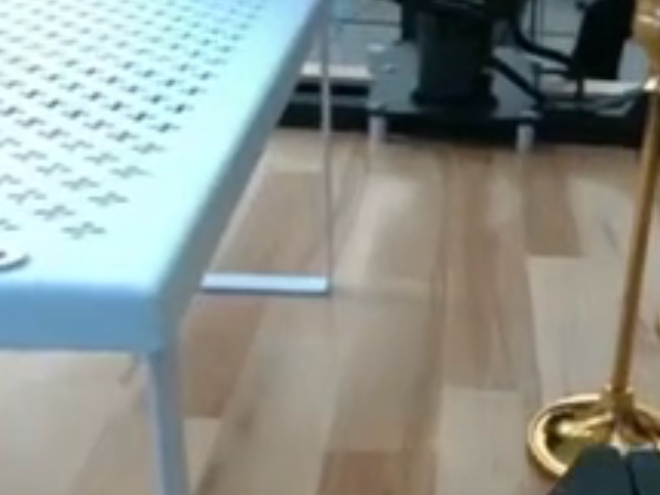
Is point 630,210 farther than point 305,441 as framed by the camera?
Yes

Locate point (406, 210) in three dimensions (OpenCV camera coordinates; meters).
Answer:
(0.049, -0.022, 0.619)

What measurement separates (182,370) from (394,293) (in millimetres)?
119

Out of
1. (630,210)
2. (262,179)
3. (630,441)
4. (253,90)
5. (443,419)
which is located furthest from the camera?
(262,179)

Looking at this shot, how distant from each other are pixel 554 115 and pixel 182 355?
38.5 centimetres

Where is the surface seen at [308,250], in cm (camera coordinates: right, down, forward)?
(-0.9, 0.3, 56.8)

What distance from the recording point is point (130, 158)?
0.242 meters

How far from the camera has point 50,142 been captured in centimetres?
25.1

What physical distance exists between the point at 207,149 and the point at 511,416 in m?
0.214

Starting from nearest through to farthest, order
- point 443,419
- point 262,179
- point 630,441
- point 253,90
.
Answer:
point 253,90 → point 630,441 → point 443,419 → point 262,179

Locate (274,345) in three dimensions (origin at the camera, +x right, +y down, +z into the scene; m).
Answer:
(-0.024, 0.046, 0.472)

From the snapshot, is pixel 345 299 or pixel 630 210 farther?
pixel 630 210

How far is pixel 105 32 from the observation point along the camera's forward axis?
35.3 centimetres

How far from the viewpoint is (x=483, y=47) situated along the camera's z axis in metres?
0.737

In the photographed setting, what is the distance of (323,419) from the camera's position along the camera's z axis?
1.366 feet

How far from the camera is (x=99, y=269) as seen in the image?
19.0cm

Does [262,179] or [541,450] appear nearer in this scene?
[541,450]

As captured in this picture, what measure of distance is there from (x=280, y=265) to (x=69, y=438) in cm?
16.9

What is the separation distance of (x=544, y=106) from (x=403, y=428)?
40.5 centimetres

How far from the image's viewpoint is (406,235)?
584 millimetres

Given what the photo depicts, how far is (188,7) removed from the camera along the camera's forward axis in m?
0.389

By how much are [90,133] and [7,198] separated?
42 millimetres

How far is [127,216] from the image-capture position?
210 millimetres
